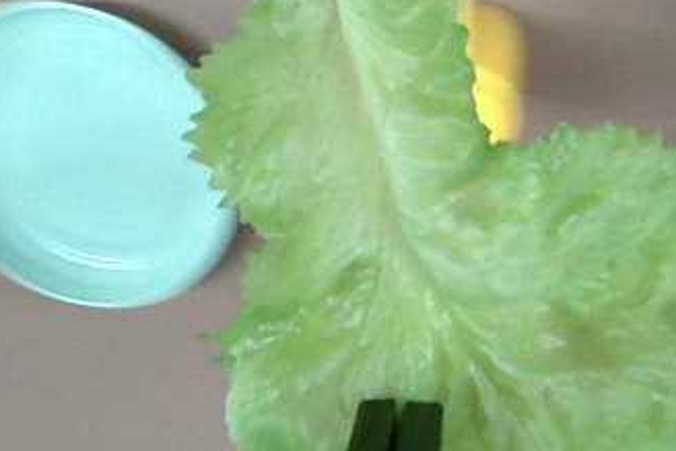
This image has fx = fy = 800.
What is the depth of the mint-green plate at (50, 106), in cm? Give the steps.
Real size ≈ 19.7 cm
Edge pixels: (20, 2), (110, 306)
Apparent size = sqrt((110 - 20)^2 + (306 - 2)^2) = 317 px
Depth = focal length * real size / apparent size = 800 * 19.7 / 317 = 49.7 cm
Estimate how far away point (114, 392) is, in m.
0.572
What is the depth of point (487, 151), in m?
0.164
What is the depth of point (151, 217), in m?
0.510
